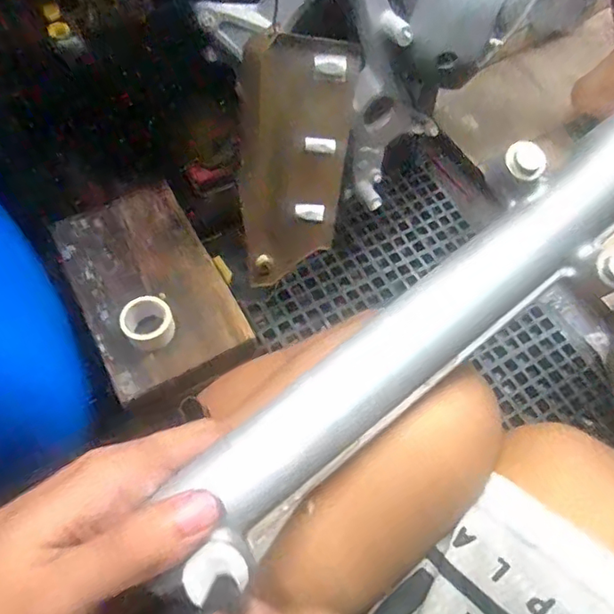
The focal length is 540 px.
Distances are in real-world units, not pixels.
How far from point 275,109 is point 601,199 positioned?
1.611ft

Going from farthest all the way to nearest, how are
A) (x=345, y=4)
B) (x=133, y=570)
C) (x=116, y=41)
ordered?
(x=345, y=4) → (x=116, y=41) → (x=133, y=570)

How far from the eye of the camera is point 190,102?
25.47 inches

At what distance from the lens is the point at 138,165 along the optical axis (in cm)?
68.2

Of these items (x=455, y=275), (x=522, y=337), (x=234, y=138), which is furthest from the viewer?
(x=522, y=337)

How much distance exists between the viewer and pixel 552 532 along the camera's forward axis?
0.774 feet

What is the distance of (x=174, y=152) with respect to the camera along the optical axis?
2.259 feet

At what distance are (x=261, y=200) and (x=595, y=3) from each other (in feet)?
3.233

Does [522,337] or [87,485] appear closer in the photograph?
[87,485]

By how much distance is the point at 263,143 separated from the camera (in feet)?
2.258

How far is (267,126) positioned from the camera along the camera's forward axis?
673 millimetres

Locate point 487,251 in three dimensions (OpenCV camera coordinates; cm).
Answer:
(7.9, -2.4, 23.0)

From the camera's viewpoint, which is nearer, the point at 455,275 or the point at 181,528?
the point at 181,528

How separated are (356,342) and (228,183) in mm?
549

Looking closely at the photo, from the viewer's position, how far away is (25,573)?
19.1cm

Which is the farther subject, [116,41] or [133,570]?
[116,41]

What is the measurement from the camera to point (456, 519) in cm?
25.9

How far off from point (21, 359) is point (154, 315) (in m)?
0.141

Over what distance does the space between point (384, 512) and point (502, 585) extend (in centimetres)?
5.8

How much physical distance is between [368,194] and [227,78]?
0.284 m

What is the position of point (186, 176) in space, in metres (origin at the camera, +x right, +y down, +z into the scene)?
(-0.159, -0.174, 0.717)

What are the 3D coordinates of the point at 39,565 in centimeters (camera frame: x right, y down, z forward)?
(-9.1, 8.8, 19.2)

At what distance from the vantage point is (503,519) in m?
0.249
